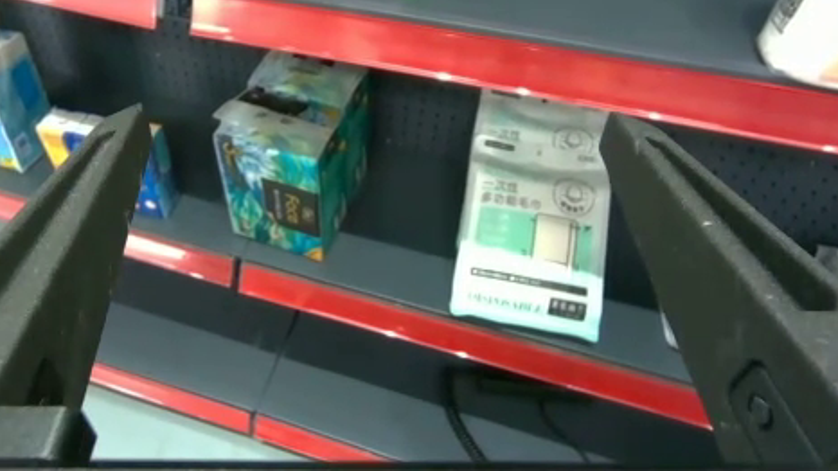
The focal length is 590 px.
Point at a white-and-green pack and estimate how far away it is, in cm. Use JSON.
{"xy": [538, 195], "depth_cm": 73.1}
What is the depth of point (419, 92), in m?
0.849
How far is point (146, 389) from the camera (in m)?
0.998
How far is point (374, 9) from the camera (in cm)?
47.5
